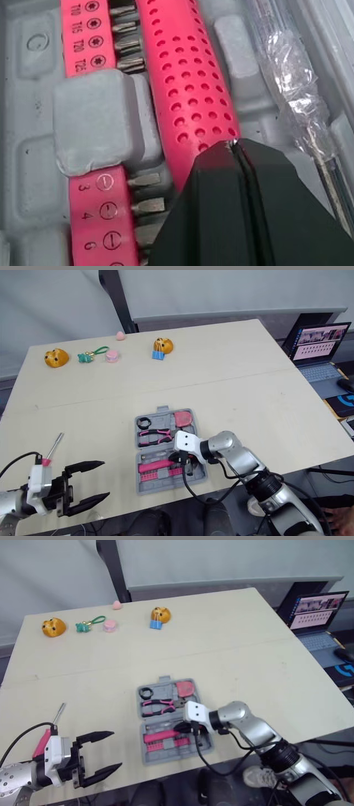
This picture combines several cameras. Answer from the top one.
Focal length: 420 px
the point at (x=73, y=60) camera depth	5.3 inches
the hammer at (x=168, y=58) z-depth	5.0 inches
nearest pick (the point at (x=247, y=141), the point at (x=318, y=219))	The point at (x=318, y=219)
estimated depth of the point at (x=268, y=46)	5.2 inches
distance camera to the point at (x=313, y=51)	5.0 inches
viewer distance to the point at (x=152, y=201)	4.6 inches
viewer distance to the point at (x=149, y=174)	4.7 inches
